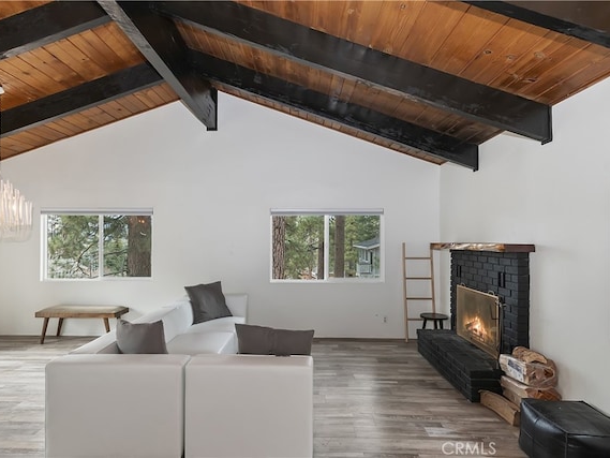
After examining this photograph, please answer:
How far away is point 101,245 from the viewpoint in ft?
21.6

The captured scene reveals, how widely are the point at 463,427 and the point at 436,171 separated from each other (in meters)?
3.94

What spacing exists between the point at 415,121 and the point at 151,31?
297 centimetres

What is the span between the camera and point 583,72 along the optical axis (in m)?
3.03

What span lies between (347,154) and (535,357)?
3.79m

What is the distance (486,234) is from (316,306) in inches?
105

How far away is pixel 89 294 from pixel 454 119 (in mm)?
5602

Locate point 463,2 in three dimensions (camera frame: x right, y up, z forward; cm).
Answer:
(88, 125, 240)

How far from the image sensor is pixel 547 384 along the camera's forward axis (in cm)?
361

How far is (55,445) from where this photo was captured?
280 centimetres

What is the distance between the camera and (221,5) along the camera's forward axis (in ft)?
11.1

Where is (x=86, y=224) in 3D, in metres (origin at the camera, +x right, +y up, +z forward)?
(-3.39, 0.07, 6.60)

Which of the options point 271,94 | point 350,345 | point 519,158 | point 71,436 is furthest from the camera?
point 350,345

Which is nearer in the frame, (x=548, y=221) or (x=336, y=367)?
(x=548, y=221)

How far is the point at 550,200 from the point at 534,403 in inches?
64.7

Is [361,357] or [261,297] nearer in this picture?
[361,357]

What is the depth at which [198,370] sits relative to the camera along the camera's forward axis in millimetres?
2836

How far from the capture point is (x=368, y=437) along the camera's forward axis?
3323mm

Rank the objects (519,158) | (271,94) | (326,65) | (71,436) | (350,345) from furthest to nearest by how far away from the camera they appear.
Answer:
1. (350,345)
2. (271,94)
3. (519,158)
4. (326,65)
5. (71,436)

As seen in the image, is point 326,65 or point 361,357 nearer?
point 326,65

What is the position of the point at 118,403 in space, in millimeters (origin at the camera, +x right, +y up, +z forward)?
(-1230, -1152, 2813)

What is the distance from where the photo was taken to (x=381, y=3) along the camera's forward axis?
8.99 feet

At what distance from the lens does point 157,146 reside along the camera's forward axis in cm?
648
